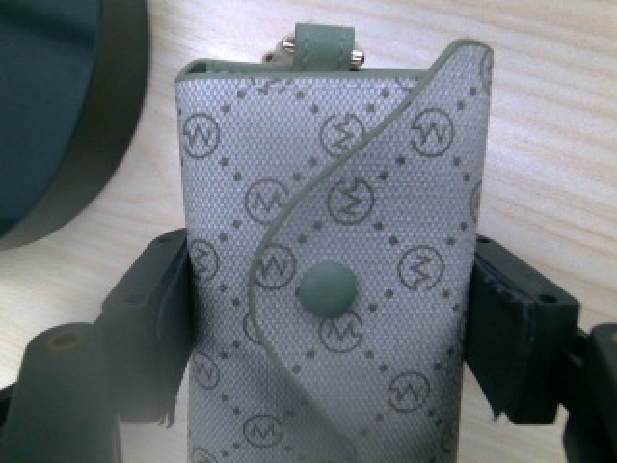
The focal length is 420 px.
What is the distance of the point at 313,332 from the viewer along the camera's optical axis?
80 mm

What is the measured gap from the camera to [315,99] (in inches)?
2.82

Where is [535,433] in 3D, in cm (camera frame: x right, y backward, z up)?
(7.5, -14.3, -6.7)

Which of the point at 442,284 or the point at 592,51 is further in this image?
the point at 592,51

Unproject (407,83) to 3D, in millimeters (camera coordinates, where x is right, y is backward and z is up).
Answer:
(16, -71, 25)

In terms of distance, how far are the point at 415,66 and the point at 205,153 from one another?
87mm

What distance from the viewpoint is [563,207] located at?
0.440ft

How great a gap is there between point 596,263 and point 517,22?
0.08 meters

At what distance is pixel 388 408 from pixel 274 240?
4.0 cm

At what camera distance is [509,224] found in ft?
0.45

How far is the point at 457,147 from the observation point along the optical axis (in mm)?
74

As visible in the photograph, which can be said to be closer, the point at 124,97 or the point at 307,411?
the point at 307,411

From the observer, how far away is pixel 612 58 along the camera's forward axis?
0.13m

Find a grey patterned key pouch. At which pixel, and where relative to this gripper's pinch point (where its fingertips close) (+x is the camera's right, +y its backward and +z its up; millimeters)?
[336, 261], offset (4, 36, 1)

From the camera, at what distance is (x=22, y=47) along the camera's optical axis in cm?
13.9

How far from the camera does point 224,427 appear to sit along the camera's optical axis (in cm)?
8.4

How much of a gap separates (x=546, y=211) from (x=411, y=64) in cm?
6.2
